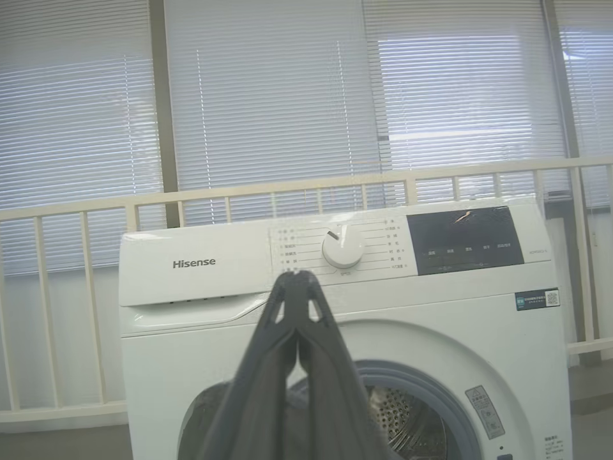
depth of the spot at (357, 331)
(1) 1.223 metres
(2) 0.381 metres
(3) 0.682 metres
(2)

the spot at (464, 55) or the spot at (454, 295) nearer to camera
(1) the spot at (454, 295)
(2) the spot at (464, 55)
(1)

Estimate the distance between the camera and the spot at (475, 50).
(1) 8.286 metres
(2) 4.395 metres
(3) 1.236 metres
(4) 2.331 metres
(3)

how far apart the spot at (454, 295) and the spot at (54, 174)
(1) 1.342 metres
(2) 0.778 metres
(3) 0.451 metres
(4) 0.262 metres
(1)

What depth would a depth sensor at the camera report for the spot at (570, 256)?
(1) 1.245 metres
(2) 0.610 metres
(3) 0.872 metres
(1)

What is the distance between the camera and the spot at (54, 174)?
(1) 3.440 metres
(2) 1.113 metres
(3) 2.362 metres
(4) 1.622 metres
(2)

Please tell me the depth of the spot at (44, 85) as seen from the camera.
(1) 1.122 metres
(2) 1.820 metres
(1)

